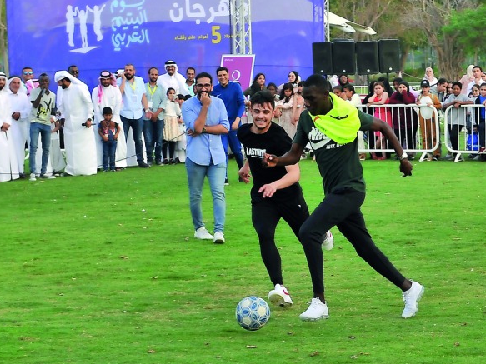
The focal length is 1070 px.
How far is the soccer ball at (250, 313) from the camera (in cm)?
772.7
